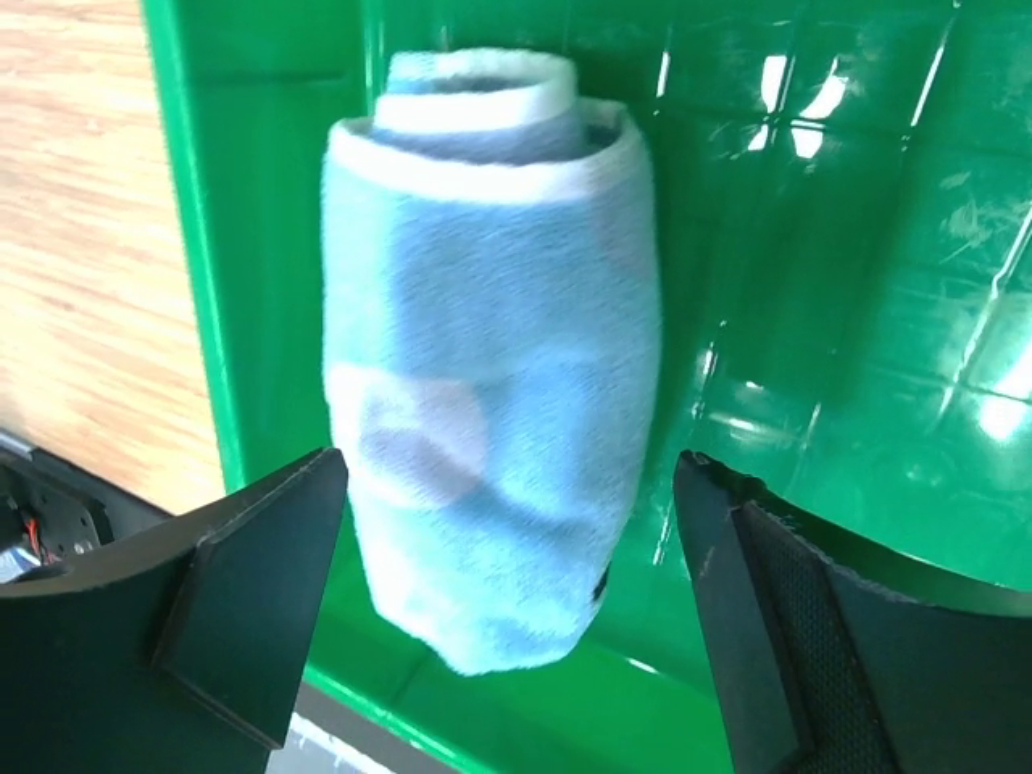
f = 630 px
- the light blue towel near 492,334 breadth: 8.0 cm.
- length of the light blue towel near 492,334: 15.8 cm.
